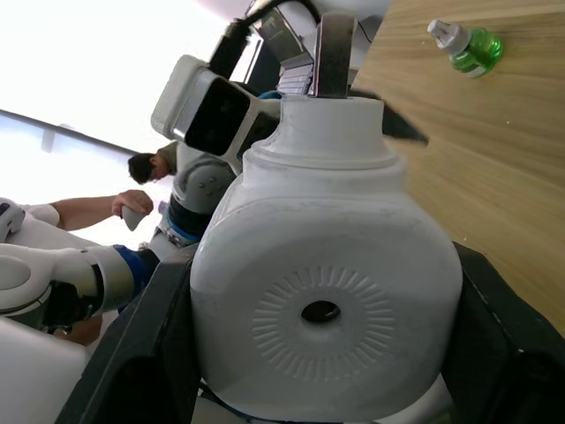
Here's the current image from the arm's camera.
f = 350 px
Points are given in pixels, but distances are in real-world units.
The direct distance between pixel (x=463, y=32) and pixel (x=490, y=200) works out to 17.3 centimeters.
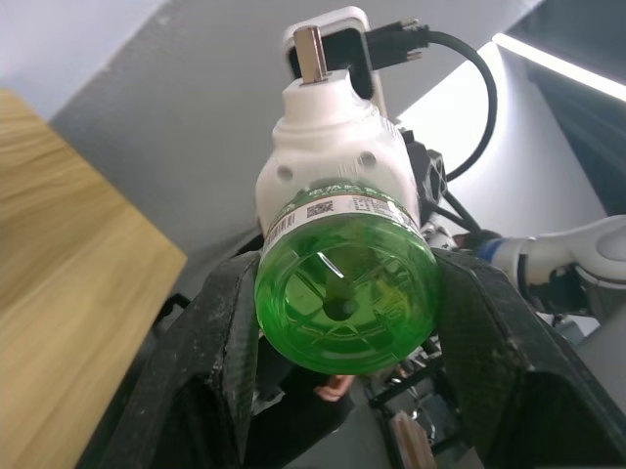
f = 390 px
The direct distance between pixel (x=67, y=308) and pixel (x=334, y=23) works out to 30.2 centimeters.
